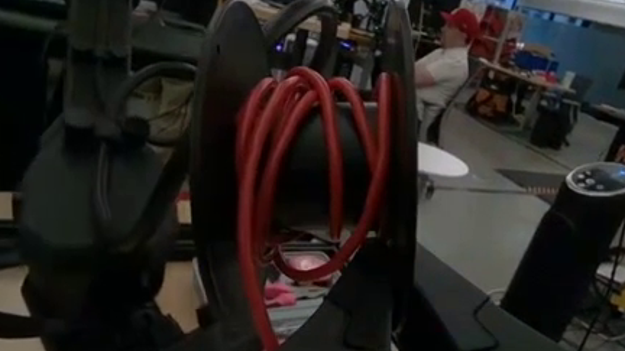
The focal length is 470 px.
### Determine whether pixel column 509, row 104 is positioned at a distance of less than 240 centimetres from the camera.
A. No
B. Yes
A

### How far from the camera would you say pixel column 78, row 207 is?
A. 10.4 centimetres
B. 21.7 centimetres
B

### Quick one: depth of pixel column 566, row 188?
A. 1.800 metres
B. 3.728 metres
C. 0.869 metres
C

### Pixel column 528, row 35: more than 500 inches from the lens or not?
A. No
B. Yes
A

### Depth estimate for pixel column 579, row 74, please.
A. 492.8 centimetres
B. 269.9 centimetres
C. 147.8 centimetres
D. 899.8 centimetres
A

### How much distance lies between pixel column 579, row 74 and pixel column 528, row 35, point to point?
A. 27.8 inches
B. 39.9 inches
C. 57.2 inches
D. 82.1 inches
A

